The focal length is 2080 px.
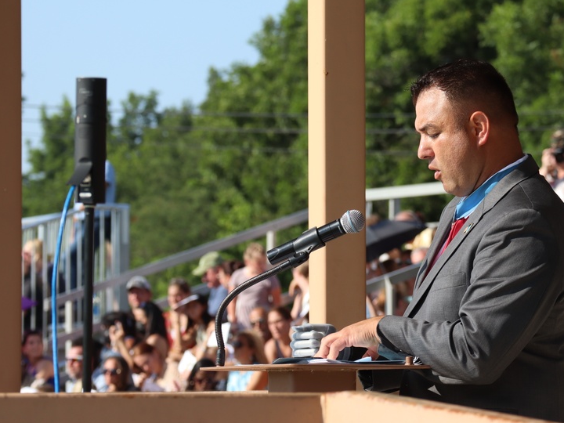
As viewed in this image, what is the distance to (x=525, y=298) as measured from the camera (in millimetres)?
4269

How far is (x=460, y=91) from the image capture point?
4812 millimetres

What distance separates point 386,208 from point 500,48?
6.72 m

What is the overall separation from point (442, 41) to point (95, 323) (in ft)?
112

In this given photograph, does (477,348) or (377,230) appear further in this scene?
(377,230)

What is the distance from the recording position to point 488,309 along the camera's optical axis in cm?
425

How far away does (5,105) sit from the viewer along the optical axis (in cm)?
630

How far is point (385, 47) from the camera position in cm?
5396

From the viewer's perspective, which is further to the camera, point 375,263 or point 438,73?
point 375,263

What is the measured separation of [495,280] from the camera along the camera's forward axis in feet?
14.1

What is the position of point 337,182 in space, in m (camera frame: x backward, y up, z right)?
(-6.10, 0.09, 0.16)

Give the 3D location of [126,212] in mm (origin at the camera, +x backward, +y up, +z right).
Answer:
(-18548, -10, -1388)

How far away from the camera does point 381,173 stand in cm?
5394

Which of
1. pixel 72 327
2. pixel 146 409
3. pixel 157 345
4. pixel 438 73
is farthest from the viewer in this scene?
pixel 72 327

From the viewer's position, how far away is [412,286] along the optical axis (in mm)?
15281

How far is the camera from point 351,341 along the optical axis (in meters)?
4.63

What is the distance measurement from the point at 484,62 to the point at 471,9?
161 ft

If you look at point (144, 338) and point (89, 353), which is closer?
point (89, 353)

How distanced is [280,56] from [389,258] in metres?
46.9

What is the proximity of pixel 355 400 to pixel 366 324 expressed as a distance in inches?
35.8

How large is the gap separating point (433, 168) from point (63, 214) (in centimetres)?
475

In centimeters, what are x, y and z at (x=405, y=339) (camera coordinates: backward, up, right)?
(-449, -28, 27)

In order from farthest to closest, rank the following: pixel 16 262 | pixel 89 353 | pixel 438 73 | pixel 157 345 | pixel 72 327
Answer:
1. pixel 72 327
2. pixel 157 345
3. pixel 89 353
4. pixel 16 262
5. pixel 438 73
